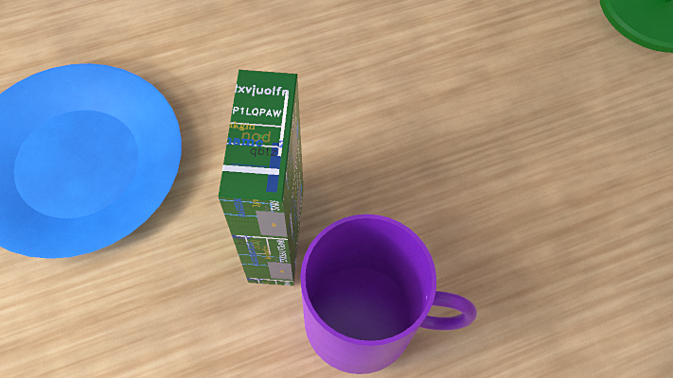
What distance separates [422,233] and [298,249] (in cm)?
10.7

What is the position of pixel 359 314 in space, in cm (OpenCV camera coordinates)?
(1.8, 10.1, 51.9)

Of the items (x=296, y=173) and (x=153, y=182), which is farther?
(x=153, y=182)

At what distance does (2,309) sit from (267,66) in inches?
12.28

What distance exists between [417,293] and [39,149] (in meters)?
0.36

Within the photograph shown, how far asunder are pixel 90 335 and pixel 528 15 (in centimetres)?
51.0

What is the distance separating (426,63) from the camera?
2.060ft

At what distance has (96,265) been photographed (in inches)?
21.06

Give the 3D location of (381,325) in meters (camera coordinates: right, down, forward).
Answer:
(0.036, 0.109, 0.516)

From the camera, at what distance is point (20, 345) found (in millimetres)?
506

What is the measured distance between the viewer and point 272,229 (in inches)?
16.31

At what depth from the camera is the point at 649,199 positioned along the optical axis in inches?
22.53

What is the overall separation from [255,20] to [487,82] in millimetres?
237

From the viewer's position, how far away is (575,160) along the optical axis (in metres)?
0.59

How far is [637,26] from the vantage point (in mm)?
635

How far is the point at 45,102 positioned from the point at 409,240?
0.36 meters

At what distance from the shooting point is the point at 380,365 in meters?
0.48

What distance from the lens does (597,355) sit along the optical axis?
51.4 cm

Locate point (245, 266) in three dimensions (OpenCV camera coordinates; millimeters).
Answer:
(-69, 59, 490)
